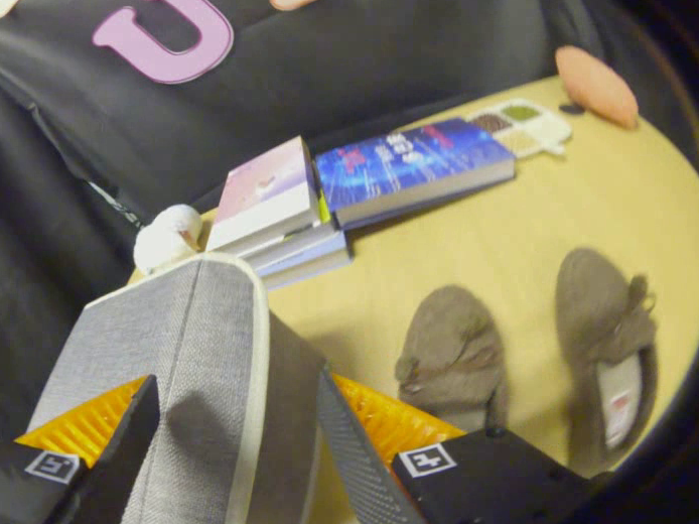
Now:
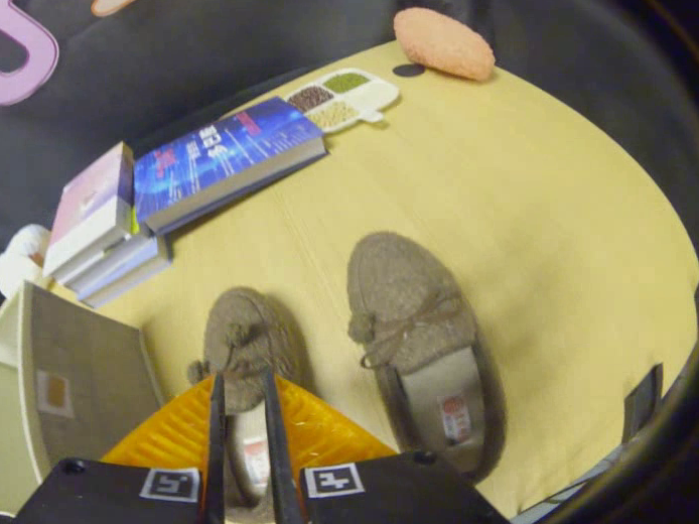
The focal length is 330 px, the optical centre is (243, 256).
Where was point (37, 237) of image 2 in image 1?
[188, 216]
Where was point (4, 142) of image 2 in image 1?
[161, 119]
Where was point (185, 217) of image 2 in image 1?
[378, 215]
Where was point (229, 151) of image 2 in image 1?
[425, 158]
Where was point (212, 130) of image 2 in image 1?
[400, 138]
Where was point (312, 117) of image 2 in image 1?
[500, 140]
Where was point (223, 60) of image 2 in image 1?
[397, 74]
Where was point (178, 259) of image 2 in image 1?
[360, 258]
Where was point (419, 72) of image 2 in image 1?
[580, 111]
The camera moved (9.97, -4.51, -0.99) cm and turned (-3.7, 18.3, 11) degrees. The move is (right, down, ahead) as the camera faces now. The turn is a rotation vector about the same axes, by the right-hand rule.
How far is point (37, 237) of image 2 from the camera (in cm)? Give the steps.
Same point in image 1: (188, 216)
Lens distortion: too large to triangulate
Estimated depth ≈ 60.5 cm
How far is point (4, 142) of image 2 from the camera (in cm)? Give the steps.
Same point in image 1: (161, 119)
Lens distortion: too large to triangulate
Estimated depth ≈ 63.6 cm
